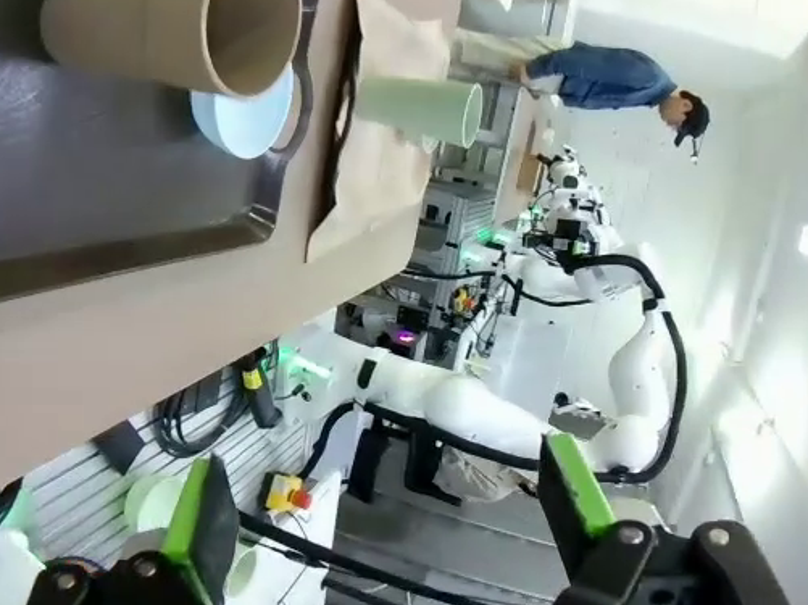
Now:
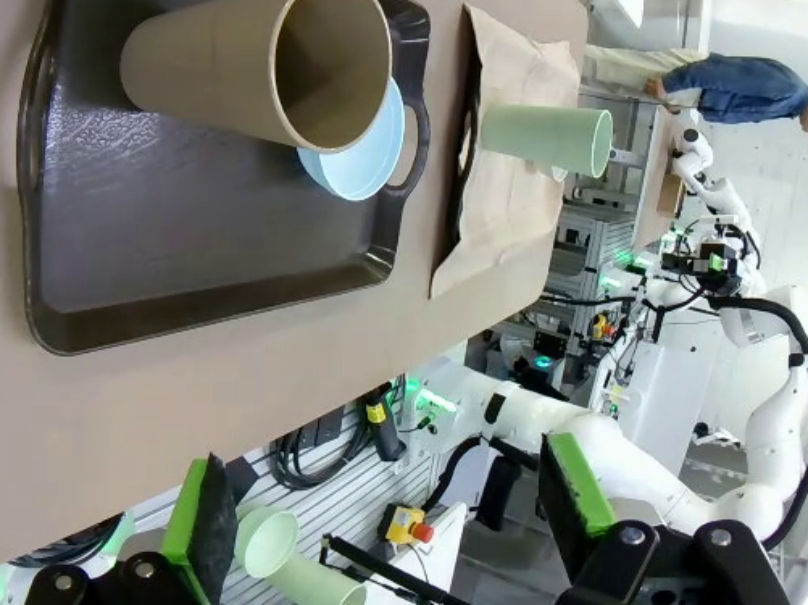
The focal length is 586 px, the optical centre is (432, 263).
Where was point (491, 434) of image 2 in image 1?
[364, 399]
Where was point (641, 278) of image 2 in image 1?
[500, 253]
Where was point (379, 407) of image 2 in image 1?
[255, 373]
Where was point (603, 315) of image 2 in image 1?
[464, 289]
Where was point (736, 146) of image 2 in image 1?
[594, 130]
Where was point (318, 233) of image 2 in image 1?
[207, 191]
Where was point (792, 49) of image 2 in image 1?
[659, 39]
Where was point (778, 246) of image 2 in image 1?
[633, 226]
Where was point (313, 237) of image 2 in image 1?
[202, 196]
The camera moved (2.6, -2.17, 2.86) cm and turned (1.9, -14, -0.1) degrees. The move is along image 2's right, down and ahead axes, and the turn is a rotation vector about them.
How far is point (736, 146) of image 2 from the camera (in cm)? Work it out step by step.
Match in image 1: (594, 130)
Lens distortion: too large to triangulate
Depth ≈ 432.3 cm
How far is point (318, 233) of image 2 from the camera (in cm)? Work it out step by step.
Match in image 1: (207, 191)
Lens distortion: too large to triangulate
Depth ≈ 53.5 cm
